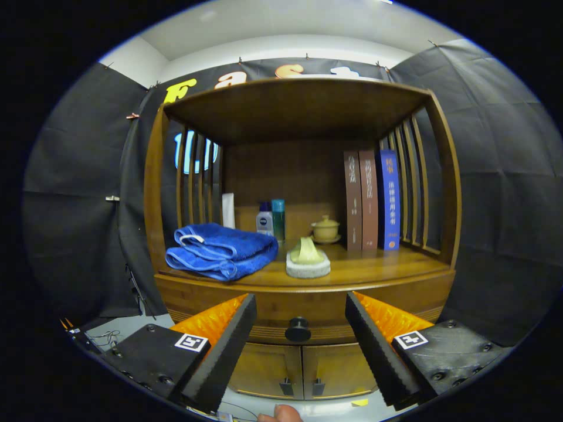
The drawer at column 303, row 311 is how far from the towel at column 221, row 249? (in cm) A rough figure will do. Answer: 18
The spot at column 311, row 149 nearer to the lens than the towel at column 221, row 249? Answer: Nope
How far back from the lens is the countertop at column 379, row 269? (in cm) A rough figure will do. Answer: 28
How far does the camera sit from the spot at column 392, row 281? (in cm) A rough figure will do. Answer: 23
